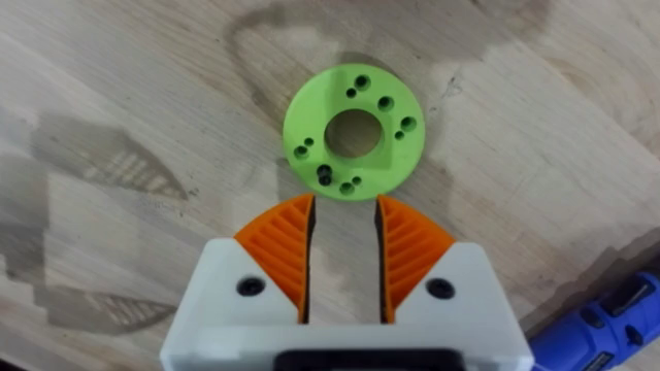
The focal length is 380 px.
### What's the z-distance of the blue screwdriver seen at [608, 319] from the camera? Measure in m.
Around 0.267m.

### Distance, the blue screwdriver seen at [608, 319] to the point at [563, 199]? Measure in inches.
It comes to 3.6in.

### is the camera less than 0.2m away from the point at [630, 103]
No

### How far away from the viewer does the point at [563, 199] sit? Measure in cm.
26.9cm, roughly.

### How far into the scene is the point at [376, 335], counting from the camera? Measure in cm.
I'd say 10.9cm.

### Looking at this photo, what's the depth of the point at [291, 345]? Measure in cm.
10.7cm.

